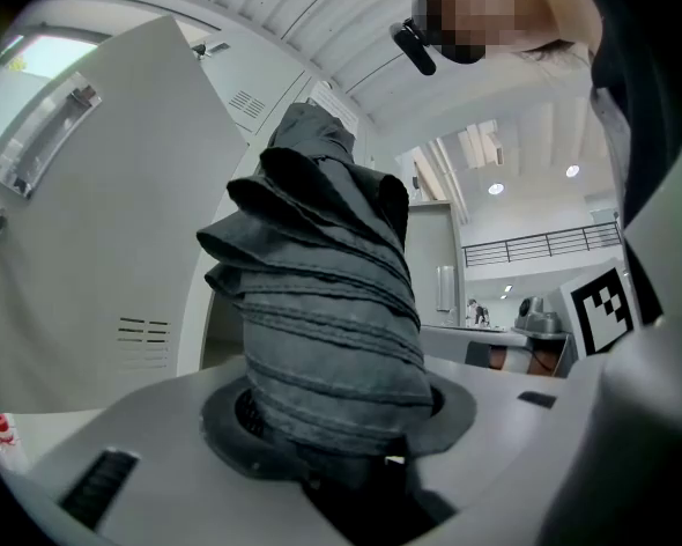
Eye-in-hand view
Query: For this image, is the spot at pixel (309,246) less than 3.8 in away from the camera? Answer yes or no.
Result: yes
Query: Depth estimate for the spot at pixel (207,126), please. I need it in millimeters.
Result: 160 mm
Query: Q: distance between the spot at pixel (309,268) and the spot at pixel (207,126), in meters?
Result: 0.284 m
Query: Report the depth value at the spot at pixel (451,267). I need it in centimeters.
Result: 31.3 cm
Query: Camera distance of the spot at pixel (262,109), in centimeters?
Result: 27.1 cm
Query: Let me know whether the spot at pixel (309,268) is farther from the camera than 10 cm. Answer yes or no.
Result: no
